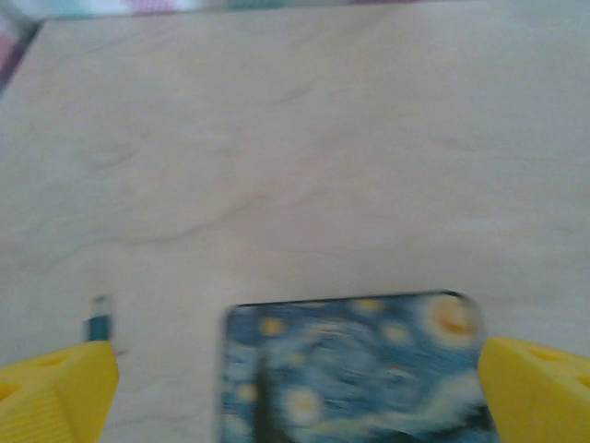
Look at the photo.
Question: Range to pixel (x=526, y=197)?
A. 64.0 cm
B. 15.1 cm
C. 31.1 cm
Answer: C. 31.1 cm

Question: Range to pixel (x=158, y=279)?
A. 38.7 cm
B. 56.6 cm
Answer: A. 38.7 cm

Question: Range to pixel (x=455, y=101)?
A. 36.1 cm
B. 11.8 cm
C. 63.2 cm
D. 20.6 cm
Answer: A. 36.1 cm

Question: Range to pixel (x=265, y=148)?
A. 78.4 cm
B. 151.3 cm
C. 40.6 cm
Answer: C. 40.6 cm

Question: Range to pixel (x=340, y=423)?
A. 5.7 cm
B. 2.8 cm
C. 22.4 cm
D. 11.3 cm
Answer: C. 22.4 cm

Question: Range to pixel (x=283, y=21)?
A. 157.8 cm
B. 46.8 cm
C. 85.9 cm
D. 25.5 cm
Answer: B. 46.8 cm

